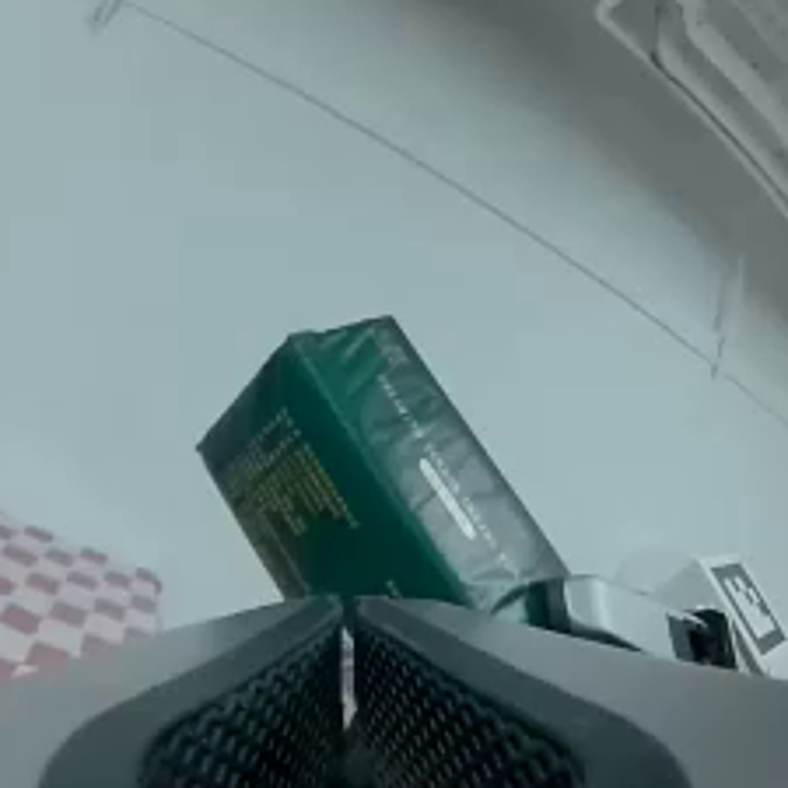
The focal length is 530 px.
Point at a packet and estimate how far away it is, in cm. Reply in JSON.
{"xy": [365, 478], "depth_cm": 16.0}
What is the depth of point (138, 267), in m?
1.271
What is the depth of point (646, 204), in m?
1.857
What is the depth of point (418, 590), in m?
0.156
